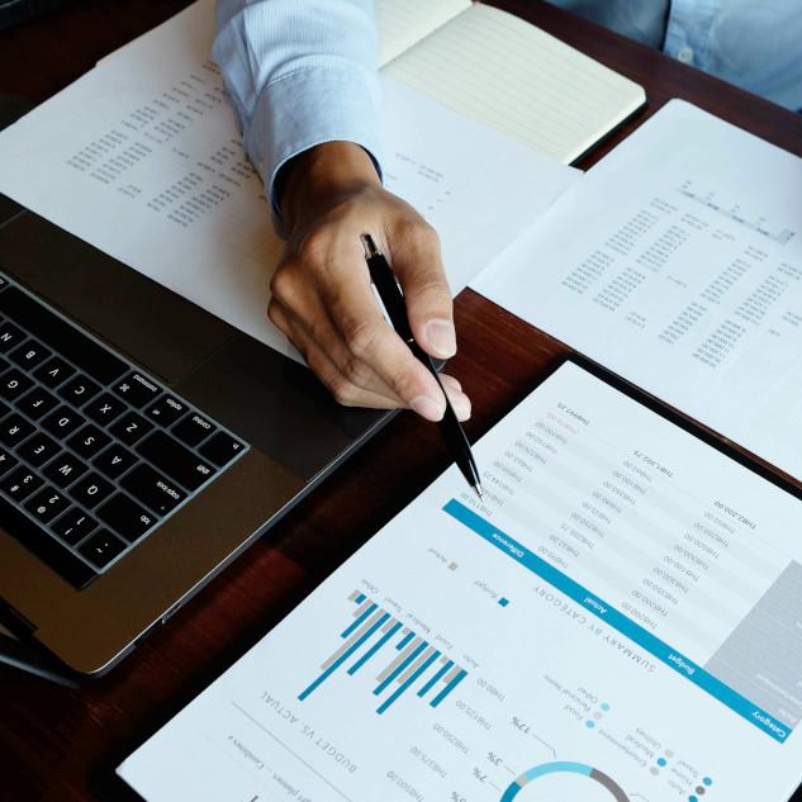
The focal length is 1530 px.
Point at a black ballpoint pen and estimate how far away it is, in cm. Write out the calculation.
Position in the image: (411, 341)
Edge pixels: (362, 235), (482, 496)
Size in the image = √((482 − 362)² + (496 − 235)²) = 287 px
Real size ≈ 14.0 cm
Distance = focal length × real size ÷ size in the image = 1530 × 14.0 ÷ 287 = 74.6 cm
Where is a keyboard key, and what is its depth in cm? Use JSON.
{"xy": [60, 335], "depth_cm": 76.3}
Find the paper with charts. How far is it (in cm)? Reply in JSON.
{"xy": [563, 636], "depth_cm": 67.3}
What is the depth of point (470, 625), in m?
0.675
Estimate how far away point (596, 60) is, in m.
0.950
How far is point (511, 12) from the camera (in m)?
0.987
